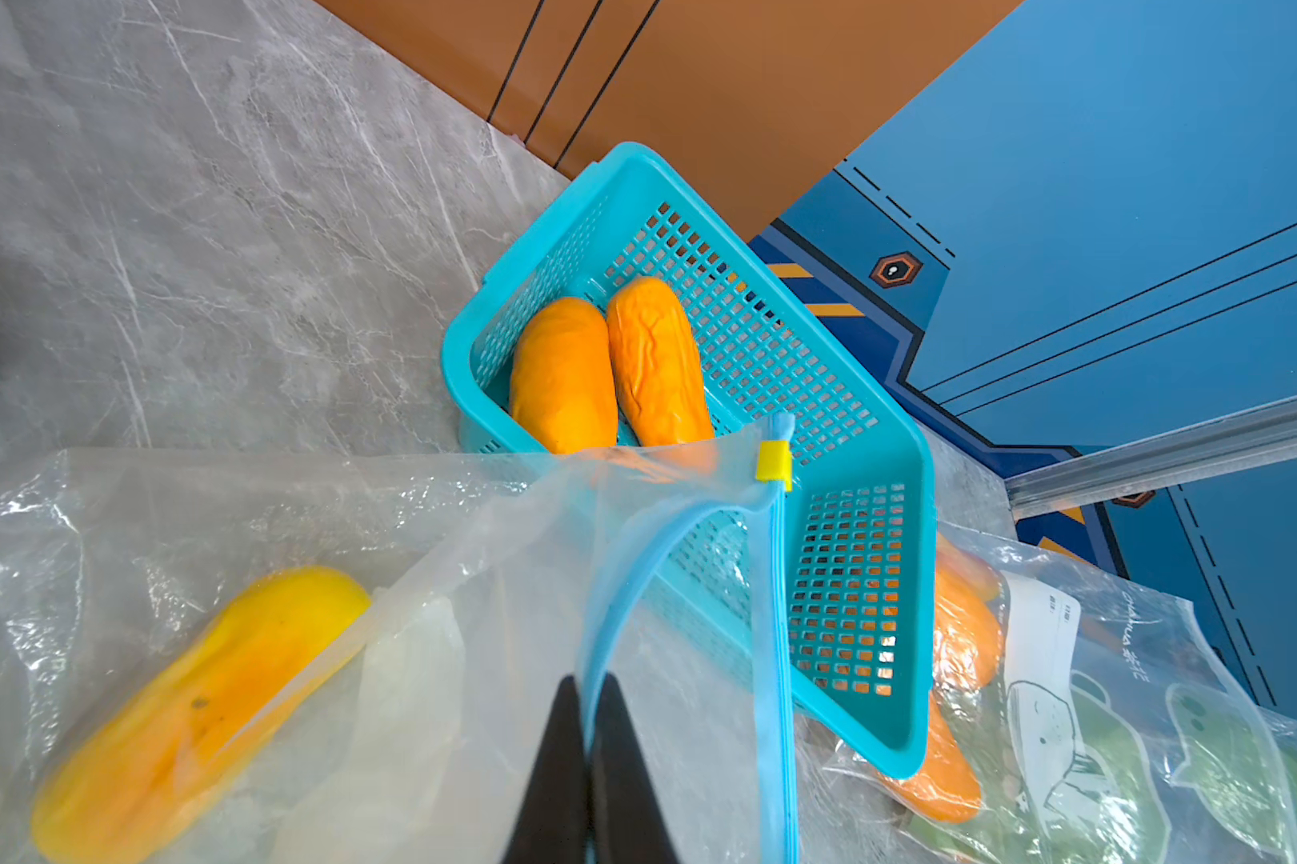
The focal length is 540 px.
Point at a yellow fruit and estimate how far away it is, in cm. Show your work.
Pixel: (152, 769)
Opposite edges: (158, 675), (245, 765)
Span in pixels = √((245 - 158)² + (765 - 675)²) = 125 px
True span ≈ 4.7 cm
Depth = focal length × true span / span in pixels = 540 × 4.7 / 125 = 20.3 cm
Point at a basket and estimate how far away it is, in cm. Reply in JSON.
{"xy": [626, 225], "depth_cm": 42.7}
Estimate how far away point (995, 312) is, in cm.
57.3
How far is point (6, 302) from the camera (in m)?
0.256
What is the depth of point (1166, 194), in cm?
44.5
